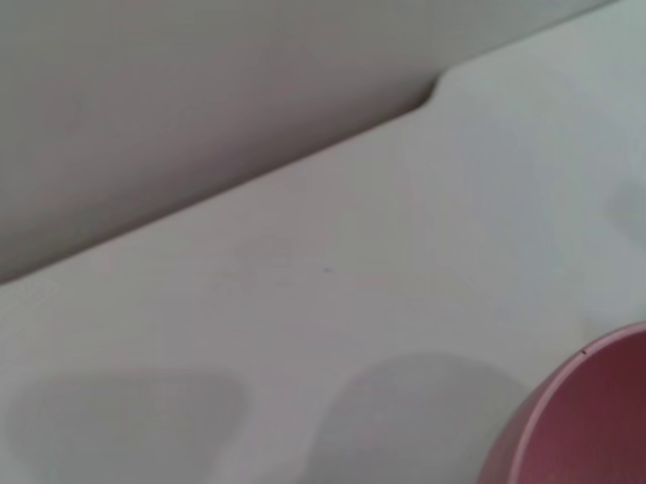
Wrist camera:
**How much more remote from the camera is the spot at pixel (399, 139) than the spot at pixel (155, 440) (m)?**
0.149m.

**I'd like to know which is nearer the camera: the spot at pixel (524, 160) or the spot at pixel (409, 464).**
The spot at pixel (409, 464).

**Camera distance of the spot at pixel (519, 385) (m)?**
0.327m.

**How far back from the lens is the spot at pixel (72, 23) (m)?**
0.259m.

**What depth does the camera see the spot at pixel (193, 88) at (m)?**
0.327m.

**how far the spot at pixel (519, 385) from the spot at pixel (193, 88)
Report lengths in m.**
0.233m.

